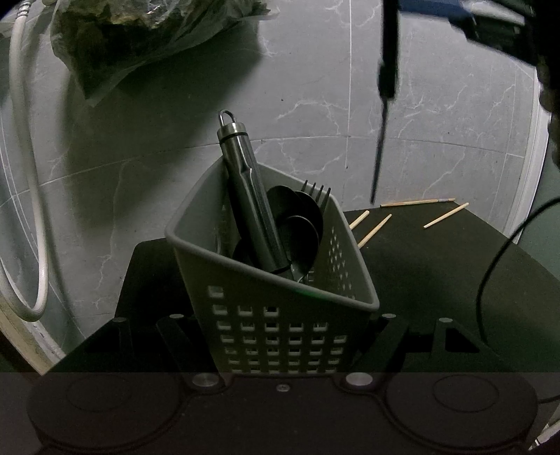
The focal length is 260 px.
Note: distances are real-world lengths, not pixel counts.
Operator: Pixel (248, 433) to pixel (143, 243), how far?
Robot: It comes to 41.2 centimeters.
Operator: Relative to the camera, is pixel (143, 243) farther off than pixel (443, 340)? Return a boolean.
Robot: true
Operator: How far does pixel (105, 286) lie from the point of view of this shot?
Robot: I'd say 41.2 centimeters.
Operator: What is the Euclidean distance between pixel (443, 340) and pixel (351, 25)?
Robot: 43.5 centimeters or so.
